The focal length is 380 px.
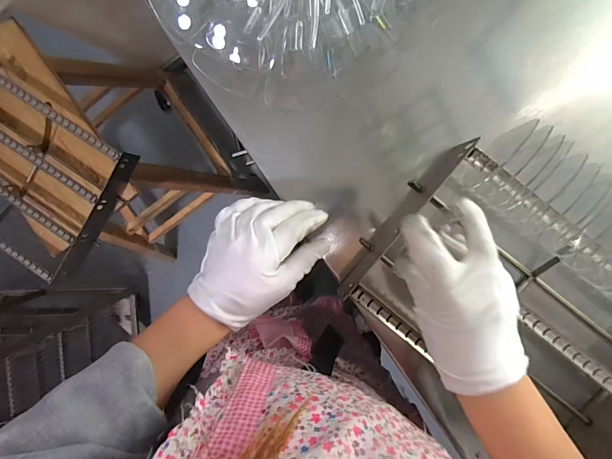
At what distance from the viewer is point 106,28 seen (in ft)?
2.698

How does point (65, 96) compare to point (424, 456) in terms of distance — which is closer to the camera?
point (424, 456)

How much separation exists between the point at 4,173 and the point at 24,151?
0.123 m

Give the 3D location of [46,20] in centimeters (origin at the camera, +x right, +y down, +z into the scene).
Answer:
(-50.4, -40.4, 68.8)

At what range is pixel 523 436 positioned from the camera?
296 mm

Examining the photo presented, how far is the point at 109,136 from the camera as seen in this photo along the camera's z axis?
1208 millimetres

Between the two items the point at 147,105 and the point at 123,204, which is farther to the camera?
the point at 147,105

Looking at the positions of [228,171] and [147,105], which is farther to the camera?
[147,105]

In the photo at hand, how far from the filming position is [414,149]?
900 mm

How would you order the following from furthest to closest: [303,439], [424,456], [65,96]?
1. [65,96]
2. [424,456]
3. [303,439]

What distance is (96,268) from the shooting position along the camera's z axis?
3.615 feet

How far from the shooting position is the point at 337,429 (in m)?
0.234

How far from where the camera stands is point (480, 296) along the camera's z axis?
0.956 ft

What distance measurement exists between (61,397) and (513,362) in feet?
1.151

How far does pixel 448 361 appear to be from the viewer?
0.313 metres

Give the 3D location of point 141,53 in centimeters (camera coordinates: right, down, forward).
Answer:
(-43.0, -45.7, 94.4)

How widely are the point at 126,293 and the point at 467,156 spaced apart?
3.678 ft

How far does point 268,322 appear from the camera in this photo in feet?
1.761

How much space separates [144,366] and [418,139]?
2.582ft

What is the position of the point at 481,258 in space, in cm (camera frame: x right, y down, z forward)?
(13.2, 2.2, 29.9)

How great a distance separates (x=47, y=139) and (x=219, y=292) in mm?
495

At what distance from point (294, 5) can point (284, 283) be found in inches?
12.18

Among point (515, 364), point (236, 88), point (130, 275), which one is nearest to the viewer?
point (515, 364)
